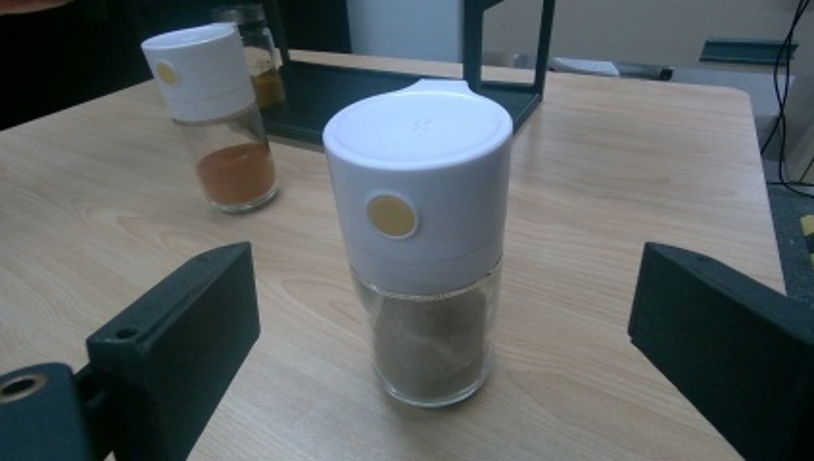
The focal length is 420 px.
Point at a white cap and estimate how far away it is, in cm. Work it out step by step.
Pixel: (196, 60)
Opposite edges: (188, 30), (209, 117)
Size in the image = sqrt((209 - 188)^2 + (117 - 30)^2) = 89 px
Physical size: about 6.2 cm
Depth = focal length * physical size / size in the image = 420 * 6.2 / 89 = 29.3 cm
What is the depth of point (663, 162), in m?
0.366
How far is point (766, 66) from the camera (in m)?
1.226
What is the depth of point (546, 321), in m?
0.236
